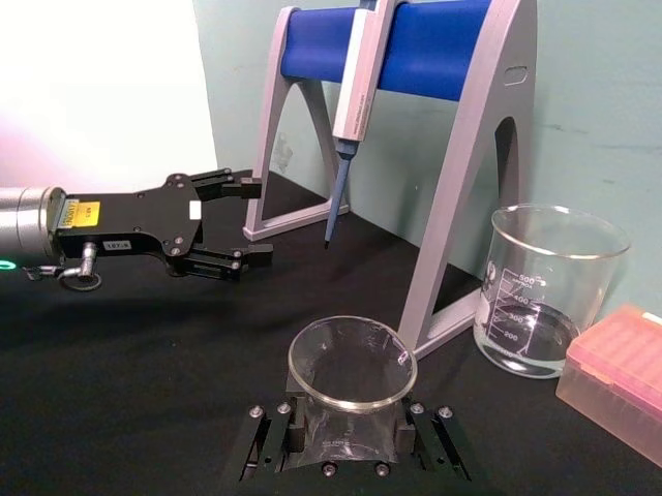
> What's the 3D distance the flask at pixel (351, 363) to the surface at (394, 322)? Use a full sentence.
The segment joining the flask at pixel (351, 363) and the surface at (394, 322) has a length of 235mm.
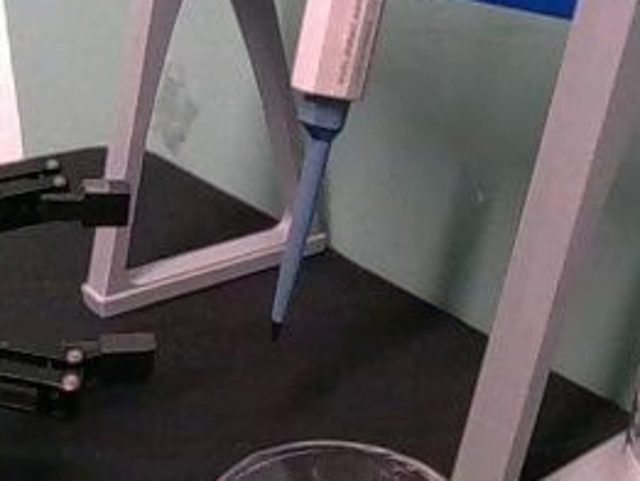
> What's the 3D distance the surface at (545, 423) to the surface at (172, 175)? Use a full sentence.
The segment joining the surface at (545, 423) and the surface at (172, 175) has a length of 403mm.
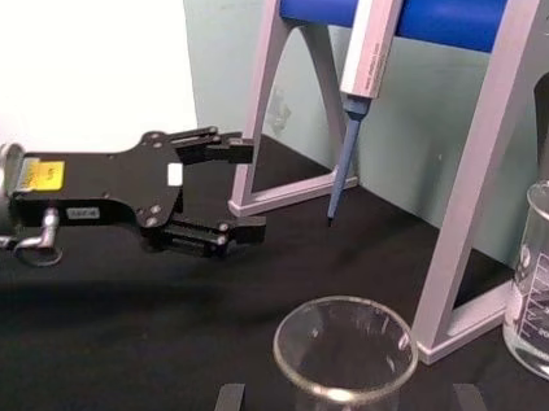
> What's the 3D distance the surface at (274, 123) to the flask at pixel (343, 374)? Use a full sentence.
The segment joining the surface at (274, 123) and the flask at pixel (343, 374) has a length of 651mm.
